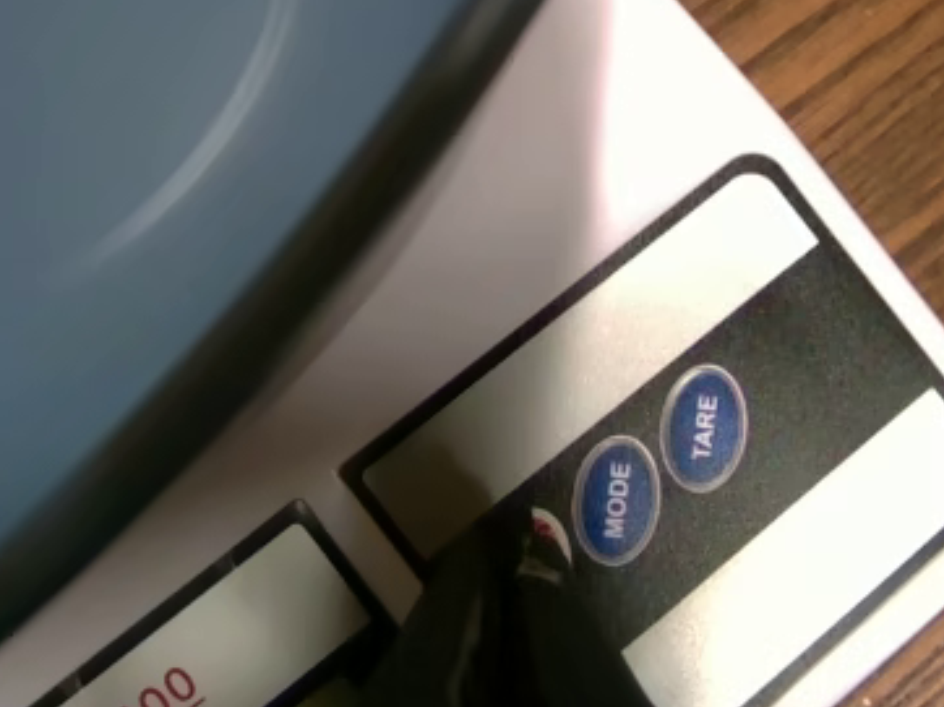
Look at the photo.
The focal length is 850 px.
How much jaw opening does the TARE button at (702, 431) require? I need it in millimeters. Format: JSON
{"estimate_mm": 11}
I'd like the real length of the TARE button at (702, 431), please. I need it in millimeters. Format: JSON
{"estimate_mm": 16}
